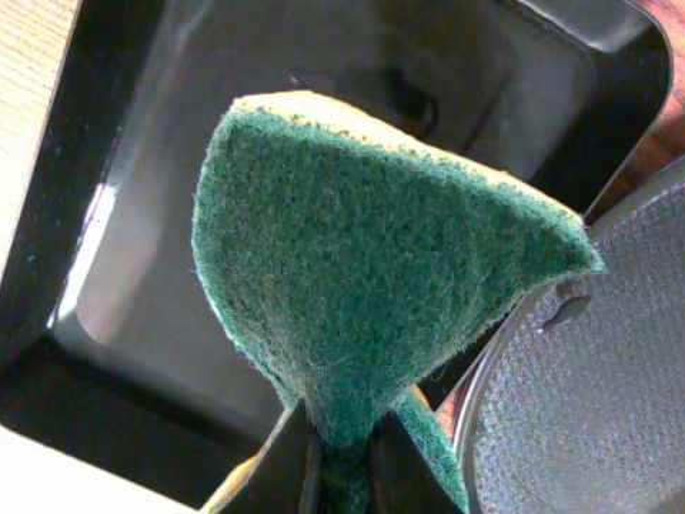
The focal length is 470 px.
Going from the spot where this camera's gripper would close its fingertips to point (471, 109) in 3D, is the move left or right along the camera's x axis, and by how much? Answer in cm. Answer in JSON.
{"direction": "right", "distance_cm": 5.6}

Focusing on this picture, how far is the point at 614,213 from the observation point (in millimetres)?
205

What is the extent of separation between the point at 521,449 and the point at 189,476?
177mm

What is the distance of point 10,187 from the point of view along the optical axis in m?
0.22

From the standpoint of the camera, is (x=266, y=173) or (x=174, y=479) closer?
(x=266, y=173)

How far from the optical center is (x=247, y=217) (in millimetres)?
77

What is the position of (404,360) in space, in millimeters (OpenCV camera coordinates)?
(11, 18, 79)

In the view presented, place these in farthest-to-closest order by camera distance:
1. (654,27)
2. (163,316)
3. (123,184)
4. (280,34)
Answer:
(163,316) > (123,184) > (280,34) > (654,27)

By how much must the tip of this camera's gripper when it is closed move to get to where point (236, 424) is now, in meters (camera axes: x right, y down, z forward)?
(-0.059, 0.060, 0.162)

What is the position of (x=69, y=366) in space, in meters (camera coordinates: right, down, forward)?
(-0.146, 0.058, 0.245)

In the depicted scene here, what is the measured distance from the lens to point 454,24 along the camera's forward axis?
0.612 feet

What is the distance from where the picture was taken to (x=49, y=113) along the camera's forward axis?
0.17 m

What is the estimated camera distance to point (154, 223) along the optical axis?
8.67 inches

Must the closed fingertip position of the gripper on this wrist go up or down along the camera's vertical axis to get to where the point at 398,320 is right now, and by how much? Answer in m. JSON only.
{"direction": "up", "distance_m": 0.023}

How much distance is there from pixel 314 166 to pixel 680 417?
0.872 ft

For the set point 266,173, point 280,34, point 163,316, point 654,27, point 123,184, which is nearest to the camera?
point 266,173

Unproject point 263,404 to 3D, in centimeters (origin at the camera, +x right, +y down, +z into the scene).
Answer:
(-4.3, 8.1, 25.3)

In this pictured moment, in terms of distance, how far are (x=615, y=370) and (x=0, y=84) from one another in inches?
12.54

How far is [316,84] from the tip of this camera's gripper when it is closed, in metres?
0.15

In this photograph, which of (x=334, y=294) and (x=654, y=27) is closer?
(x=334, y=294)

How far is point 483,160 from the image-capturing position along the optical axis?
0.20 metres

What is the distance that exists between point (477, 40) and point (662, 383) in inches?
7.56

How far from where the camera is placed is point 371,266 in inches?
2.92

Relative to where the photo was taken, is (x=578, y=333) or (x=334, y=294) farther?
(x=578, y=333)

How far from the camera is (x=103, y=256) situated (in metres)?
0.23

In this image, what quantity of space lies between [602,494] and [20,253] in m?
0.32
